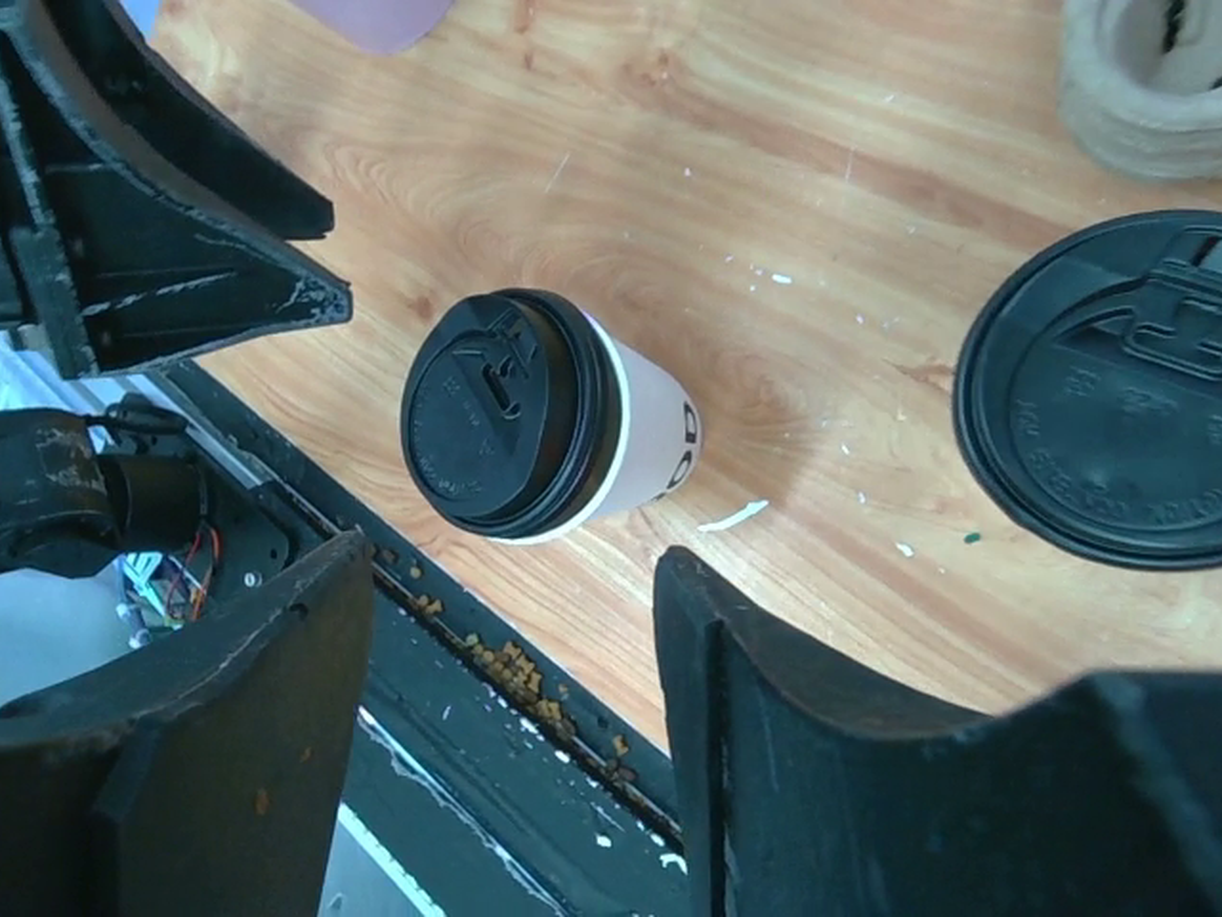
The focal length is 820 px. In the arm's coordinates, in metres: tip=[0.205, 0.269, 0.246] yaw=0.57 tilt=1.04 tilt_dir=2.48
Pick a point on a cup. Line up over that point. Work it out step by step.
Cup: pixel (548, 425)
Where the gripper would land: (804, 530)
Gap right in the image ≈ -0.052 m
Gap up in the image ≈ 0.036 m
Image right, in the arm's axes = (cos(yaw), sin(yaw)) = (cos(0.57), sin(0.57)) = (0.842, 0.540)
Image up, in the arm's axes = (-sin(yaw), cos(yaw)) = (-0.540, 0.842)
Move = gap right × image right + gap up × image up = -0.052 × (0.842, 0.540) + 0.036 × (-0.540, 0.842) = (-0.063, 0.002) m
Target = tip + move = (0.205, 0.269) + (-0.063, 0.002) = (0.142, 0.271) m
Length of the move = √((-0.063)² + 0.002²) = 0.063 m
Already lined up (within 0.02 m)? 0.063 ≥ 0.02, so no
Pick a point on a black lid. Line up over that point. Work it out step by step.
Black lid: pixel (1161, 362)
Where the gripper would land: (804, 530)
Gap right in the image ≈ 0.112 m
Gap up in the image ≈ 0.043 m
Image right, in the arm's axes = (cos(yaw), sin(yaw)) = (cos(0.57), sin(0.57)) = (0.842, 0.540)
Image up, in the arm's axes = (-sin(yaw), cos(yaw)) = (-0.540, 0.842)
Move = gap right × image right + gap up × image up = 0.112 × (0.842, 0.540) + 0.043 × (-0.540, 0.842) = (0.071, 0.097) m
Target = tip + move = (0.205, 0.269) + (0.071, 0.097) = (0.276, 0.366) m
Length of the move = √(0.071² + 0.097²) = 0.120 m
Already lined up (within 0.02 m)? 0.120 ≥ 0.02, so no
